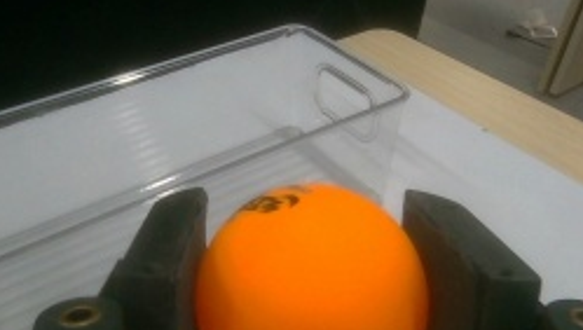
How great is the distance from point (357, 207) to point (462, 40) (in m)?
2.09

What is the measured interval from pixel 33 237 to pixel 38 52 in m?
0.81

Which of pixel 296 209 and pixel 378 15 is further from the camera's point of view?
pixel 378 15

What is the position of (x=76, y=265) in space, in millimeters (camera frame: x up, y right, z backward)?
(-39, -84, -192)

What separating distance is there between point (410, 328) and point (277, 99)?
270 millimetres

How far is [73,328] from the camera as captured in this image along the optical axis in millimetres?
58

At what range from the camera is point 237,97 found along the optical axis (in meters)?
0.32

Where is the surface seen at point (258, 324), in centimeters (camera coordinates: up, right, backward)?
(-2.2, -0.5, -6.9)

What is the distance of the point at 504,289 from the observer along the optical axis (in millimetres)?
69

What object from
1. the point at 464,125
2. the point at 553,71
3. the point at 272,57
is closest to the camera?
the point at 272,57

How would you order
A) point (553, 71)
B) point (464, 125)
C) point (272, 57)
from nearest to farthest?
point (272, 57), point (464, 125), point (553, 71)

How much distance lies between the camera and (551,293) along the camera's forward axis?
0.25m

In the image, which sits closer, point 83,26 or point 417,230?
point 417,230

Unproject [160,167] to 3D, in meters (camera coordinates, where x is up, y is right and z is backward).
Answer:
(-0.002, -0.081, -0.310)

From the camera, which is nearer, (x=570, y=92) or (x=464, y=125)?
(x=464, y=125)

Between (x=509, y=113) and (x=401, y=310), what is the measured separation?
381mm

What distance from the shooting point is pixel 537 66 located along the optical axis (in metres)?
1.85

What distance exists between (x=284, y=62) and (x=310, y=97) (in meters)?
0.03

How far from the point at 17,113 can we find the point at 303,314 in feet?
0.72

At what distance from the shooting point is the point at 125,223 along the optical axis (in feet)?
0.63

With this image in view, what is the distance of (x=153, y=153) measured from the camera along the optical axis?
0.987ft

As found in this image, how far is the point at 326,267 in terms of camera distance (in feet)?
0.23

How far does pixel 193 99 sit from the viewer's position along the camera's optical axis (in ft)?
0.97
